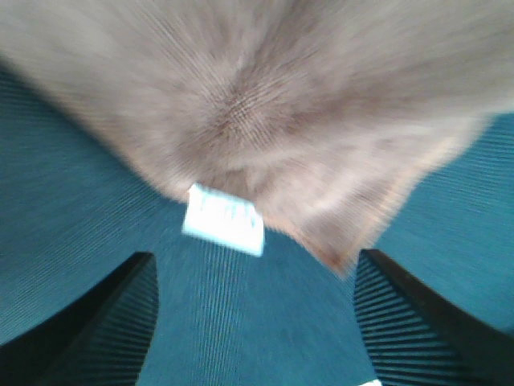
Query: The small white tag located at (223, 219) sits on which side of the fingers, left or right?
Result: Going by the photo, left.
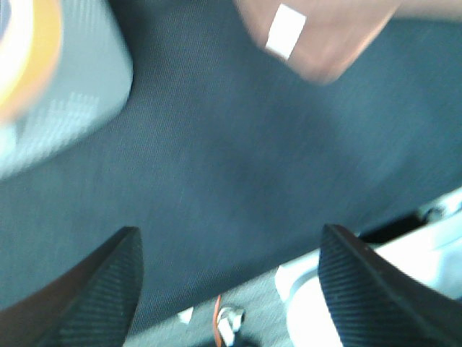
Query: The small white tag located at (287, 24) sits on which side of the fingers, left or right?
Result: Going by the photo, right.
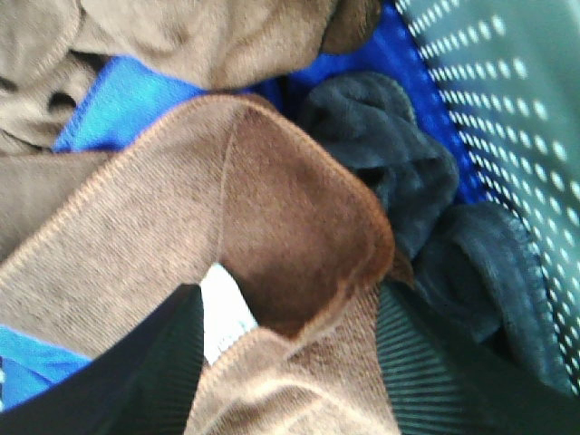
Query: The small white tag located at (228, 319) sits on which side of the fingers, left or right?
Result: Going by the photo, left.
